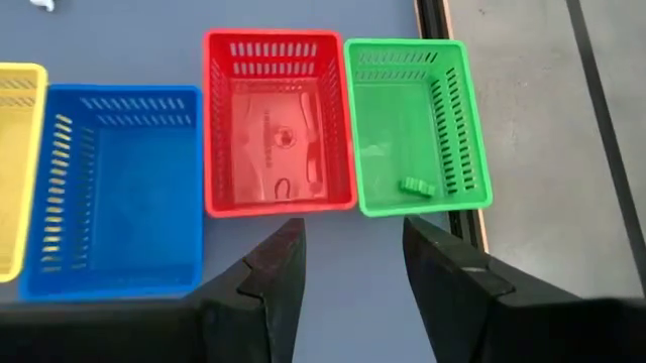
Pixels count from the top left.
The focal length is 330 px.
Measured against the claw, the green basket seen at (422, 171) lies right.
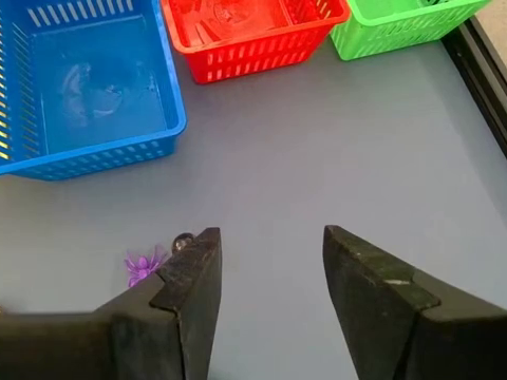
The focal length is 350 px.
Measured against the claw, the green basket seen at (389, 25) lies right.
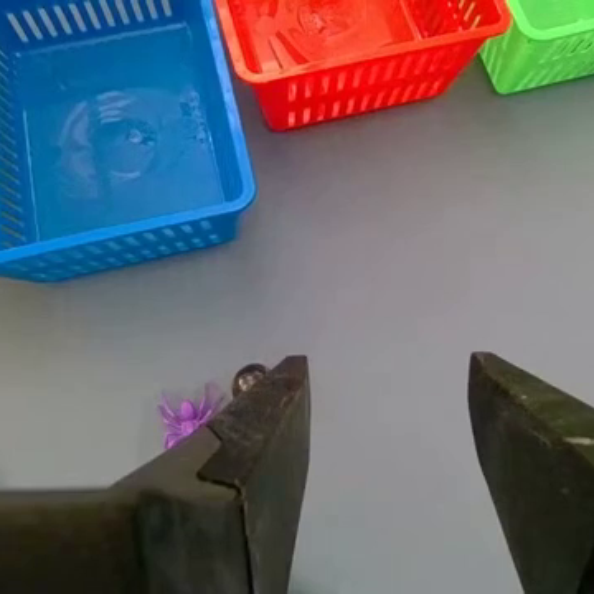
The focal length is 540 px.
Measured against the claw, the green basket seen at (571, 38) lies right.
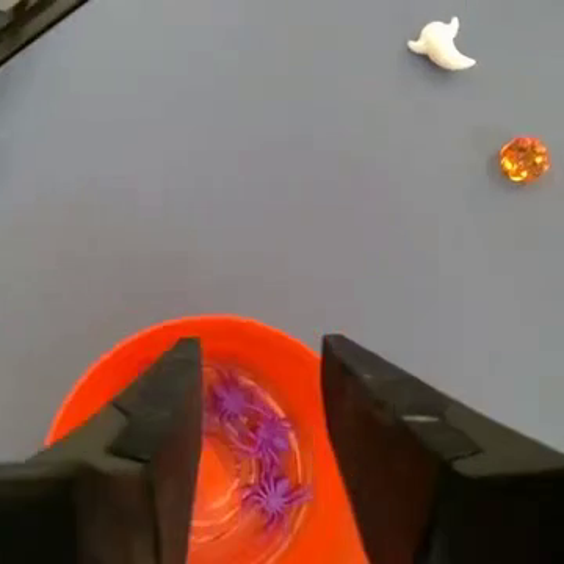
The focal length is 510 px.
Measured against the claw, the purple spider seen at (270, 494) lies right.
